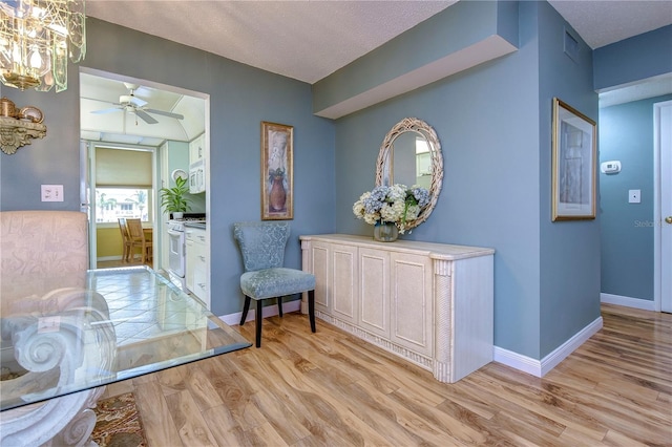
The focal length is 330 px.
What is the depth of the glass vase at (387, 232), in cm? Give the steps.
Edge pixels: (373, 232), (398, 232)
Real size ≈ 21.0 cm
Apparent size = 398 - 373 = 25 px
Distance from the camera = focal length * real size / apparent size = 330 * 21.0 / 25 = 277.2 cm
